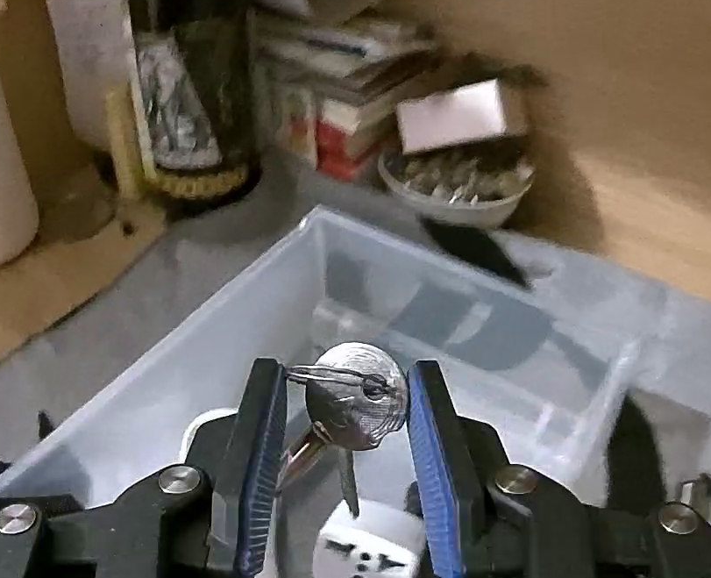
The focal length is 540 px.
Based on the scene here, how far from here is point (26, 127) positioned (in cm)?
38.5

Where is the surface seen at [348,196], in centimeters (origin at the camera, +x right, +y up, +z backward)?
(-0.5, 6.2, -35.7)

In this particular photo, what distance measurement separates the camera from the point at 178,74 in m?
0.281

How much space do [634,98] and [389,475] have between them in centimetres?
29.0

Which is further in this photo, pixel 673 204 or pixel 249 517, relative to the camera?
pixel 673 204

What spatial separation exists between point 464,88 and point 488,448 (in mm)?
283

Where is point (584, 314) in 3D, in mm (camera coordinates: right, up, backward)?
(141, -17, -314)

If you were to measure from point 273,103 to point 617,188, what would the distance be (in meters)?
0.259

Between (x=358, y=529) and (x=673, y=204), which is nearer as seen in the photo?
(x=358, y=529)

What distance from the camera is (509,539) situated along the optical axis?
72 millimetres

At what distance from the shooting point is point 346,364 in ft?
0.416

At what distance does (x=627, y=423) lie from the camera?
0.258 m

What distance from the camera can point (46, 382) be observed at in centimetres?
26.9

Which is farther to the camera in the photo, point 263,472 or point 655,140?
point 655,140

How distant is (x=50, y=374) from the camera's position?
0.274 m

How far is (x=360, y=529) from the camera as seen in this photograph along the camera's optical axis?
17.7 cm

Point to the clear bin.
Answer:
[259,297]
